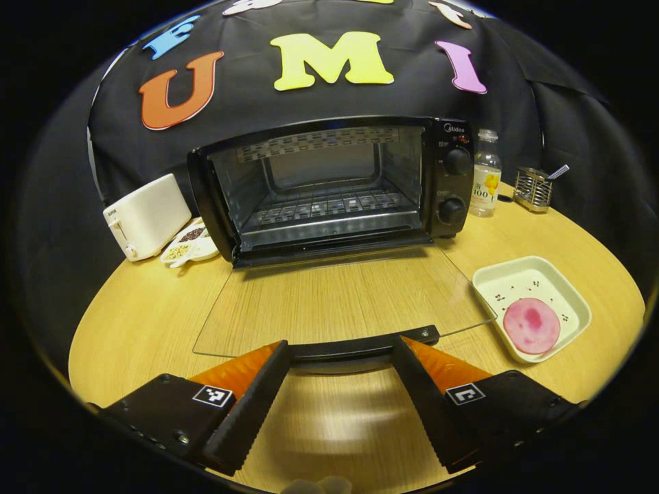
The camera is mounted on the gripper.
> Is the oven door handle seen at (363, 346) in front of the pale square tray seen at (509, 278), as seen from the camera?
yes
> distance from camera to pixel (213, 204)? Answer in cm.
approximately 23.3cm
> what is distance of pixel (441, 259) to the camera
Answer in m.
approximately 0.253m
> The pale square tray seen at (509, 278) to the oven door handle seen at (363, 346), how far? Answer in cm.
approximately 20.1cm
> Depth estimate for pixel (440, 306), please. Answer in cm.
approximately 19.2cm
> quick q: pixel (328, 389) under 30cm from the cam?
yes
